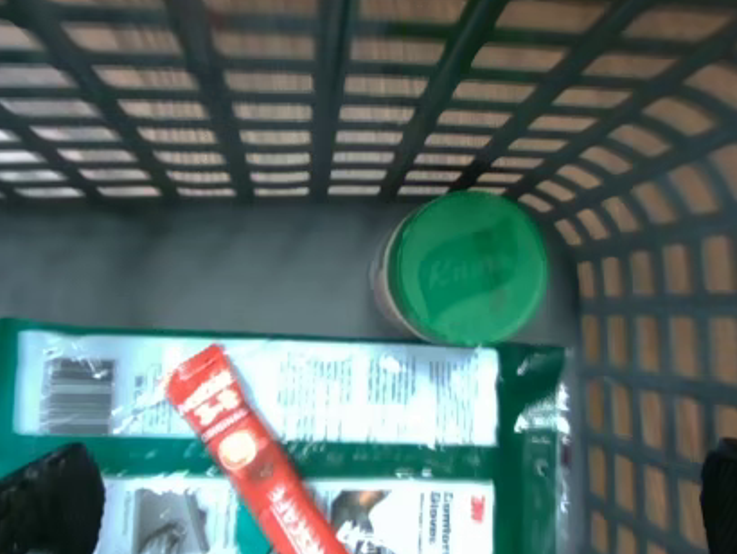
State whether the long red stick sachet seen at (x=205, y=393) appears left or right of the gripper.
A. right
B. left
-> B
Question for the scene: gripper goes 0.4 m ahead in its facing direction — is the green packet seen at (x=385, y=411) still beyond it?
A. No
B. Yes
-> A
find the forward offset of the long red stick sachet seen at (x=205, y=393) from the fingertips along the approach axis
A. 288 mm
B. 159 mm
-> B
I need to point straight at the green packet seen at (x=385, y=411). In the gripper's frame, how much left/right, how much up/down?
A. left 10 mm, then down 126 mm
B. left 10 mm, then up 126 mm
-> A
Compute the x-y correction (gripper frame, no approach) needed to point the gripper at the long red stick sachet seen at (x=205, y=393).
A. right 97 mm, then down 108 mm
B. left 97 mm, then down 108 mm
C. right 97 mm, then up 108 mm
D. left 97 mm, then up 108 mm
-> B
